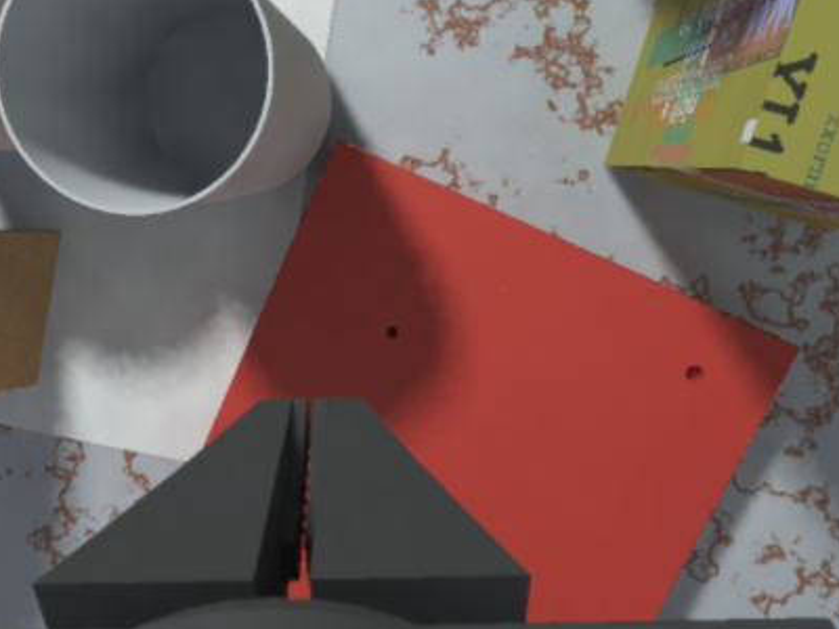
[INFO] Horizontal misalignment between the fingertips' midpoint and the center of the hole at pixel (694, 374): 10.7 centimeters
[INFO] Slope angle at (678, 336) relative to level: 0 degrees
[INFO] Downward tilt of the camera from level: 79 degrees
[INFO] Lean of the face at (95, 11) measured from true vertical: 0 degrees
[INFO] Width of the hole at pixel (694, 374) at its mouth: 0.6 centimeters
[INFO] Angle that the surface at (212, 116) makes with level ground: 0 degrees
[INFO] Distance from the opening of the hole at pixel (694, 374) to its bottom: 0.4 centimeters
